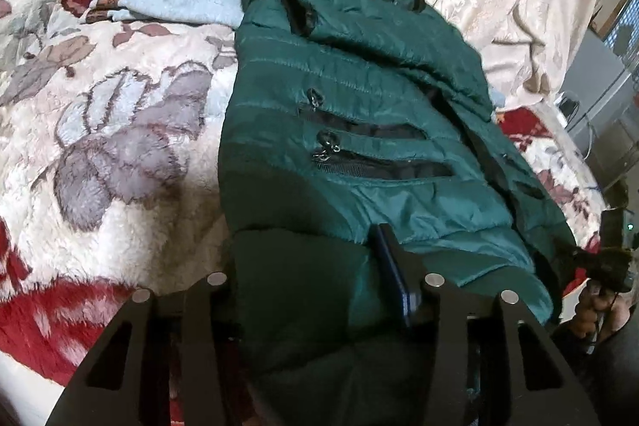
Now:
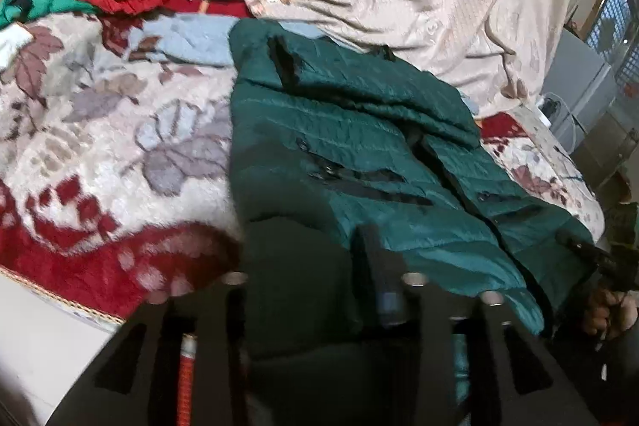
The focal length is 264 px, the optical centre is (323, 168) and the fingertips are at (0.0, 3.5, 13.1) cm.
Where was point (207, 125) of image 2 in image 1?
[154, 106]
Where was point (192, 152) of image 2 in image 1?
[124, 153]
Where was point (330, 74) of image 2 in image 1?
[345, 28]
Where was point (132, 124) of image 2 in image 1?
[59, 107]
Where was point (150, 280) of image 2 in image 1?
[74, 357]
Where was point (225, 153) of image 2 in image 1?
[171, 156]
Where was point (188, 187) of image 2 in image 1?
[111, 216]
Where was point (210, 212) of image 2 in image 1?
[141, 267]
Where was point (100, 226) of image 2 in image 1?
[9, 268]
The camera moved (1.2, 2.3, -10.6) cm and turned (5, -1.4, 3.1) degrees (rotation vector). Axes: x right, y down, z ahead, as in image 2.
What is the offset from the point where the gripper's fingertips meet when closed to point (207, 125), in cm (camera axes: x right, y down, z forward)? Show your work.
In image 1: (154, 106)
Lens distortion: too large to triangulate
Estimated depth ≈ 25.7 cm
Right of the camera ≈ -12.3 cm
Down from the camera ≈ -4.6 cm
From the fingertips = (right, down, depth) − fingertips = (-12.3, -4.6, 25.7) − (0.0, 3.5, 13.1) = (-12.3, -8.1, 12.6) cm
Would the fingertips close on that exact spot? no
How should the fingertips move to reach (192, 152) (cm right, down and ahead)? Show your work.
In image 1: (124, 153)
Lens distortion: too large to triangulate
Estimated depth ≈ 22.9 cm
Right of the camera ≈ -12.6 cm
Down from the camera ≈ -1.5 cm
From the fingertips = (right, down, depth) − fingertips = (-12.6, -1.5, 22.9) − (0.0, 3.5, 13.1) = (-12.6, -5.0, 9.8) cm
Would the fingertips close on that exact spot? no
